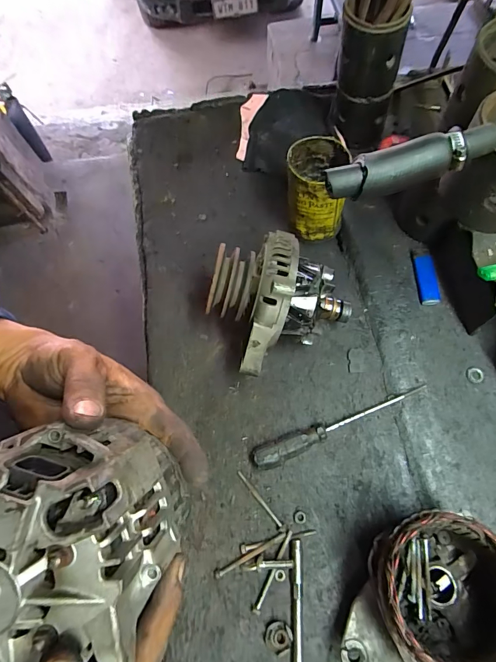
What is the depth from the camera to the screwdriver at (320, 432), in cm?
41.2
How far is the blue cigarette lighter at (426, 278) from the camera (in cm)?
48.0
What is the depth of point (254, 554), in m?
0.368
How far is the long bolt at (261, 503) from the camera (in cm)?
39.1
